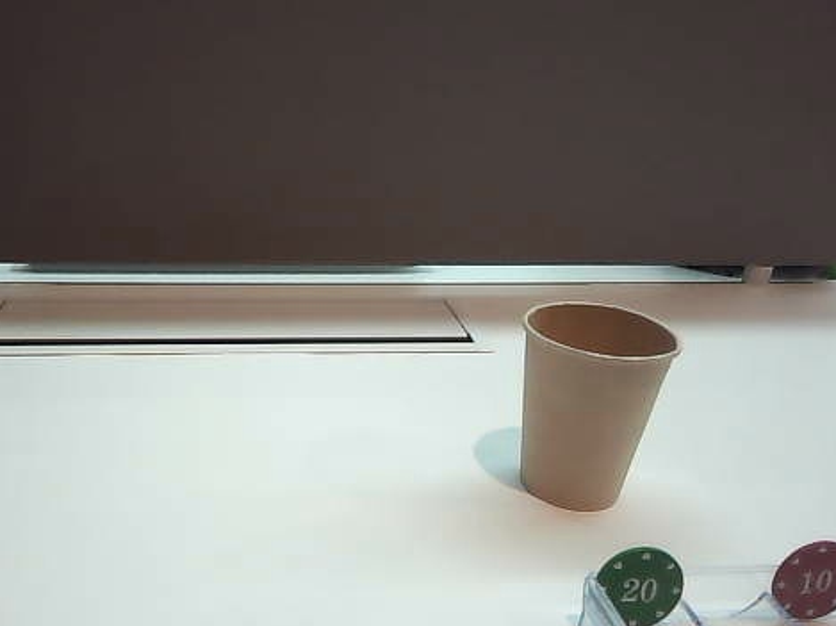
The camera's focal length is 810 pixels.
### how wide is the green chip at pixel <642, 578>, more than 2cm? Answer yes or no.
Yes

### How much length does the tan paper cup at pixel <598, 359> have? Answer in a sentence.
The actual length of the tan paper cup at pixel <598, 359> is close to 10.9cm.

### Estimate, in the real 3D scene, the distance from the green chip at pixel <642, 578> to the tan paper cup at pixel <598, 359>. Answer in a sentence.
The actual distance between the green chip at pixel <642, 578> and the tan paper cup at pixel <598, 359> is close to 10.1cm.

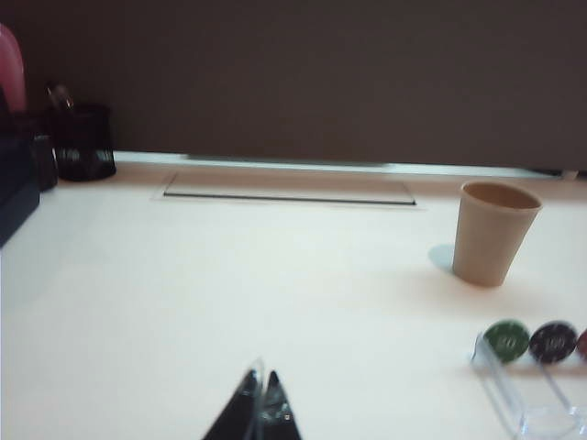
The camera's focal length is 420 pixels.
### Estimate, in the real 3D scene, the distance from the tan paper cup at pixel <498, 213> to the green chip at pixel <508, 336>. Answer in a sentence.
The actual distance between the tan paper cup at pixel <498, 213> and the green chip at pixel <508, 336> is close to 11.7cm.

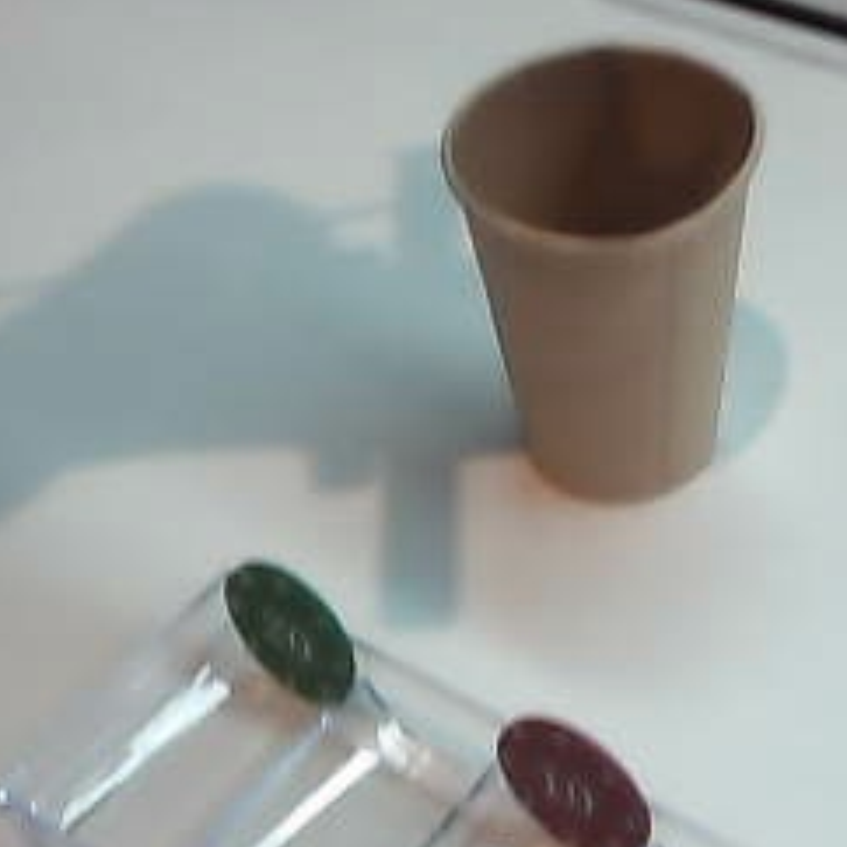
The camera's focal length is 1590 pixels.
### Estimate, in the real 3D scene, the distance from the cup at pixel <600, 159> to the green chip at pixel <281, 614>. Answer in a sentence.
The actual distance between the cup at pixel <600, 159> and the green chip at pixel <281, 614> is close to 14.0cm.

